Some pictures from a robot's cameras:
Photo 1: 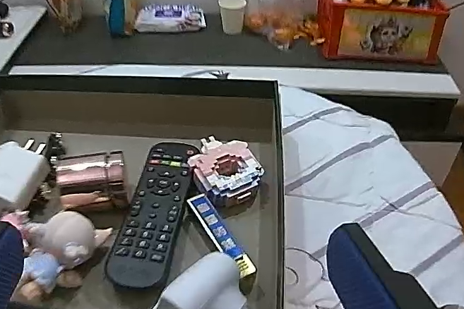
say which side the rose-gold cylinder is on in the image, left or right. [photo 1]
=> left
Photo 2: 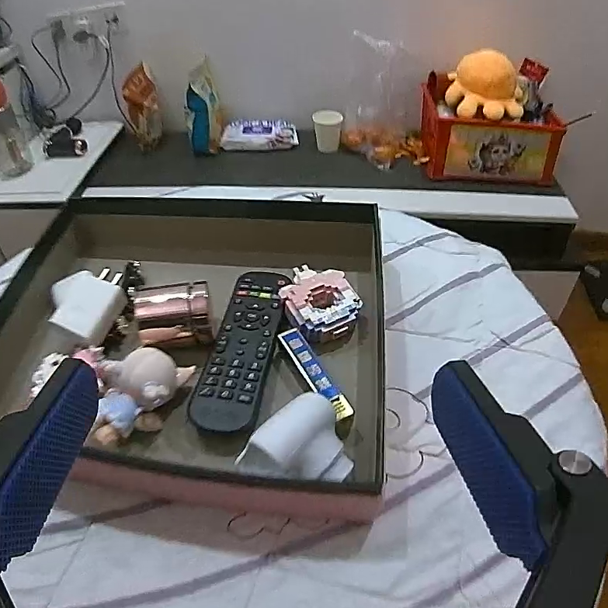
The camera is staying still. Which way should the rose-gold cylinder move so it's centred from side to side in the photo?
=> right
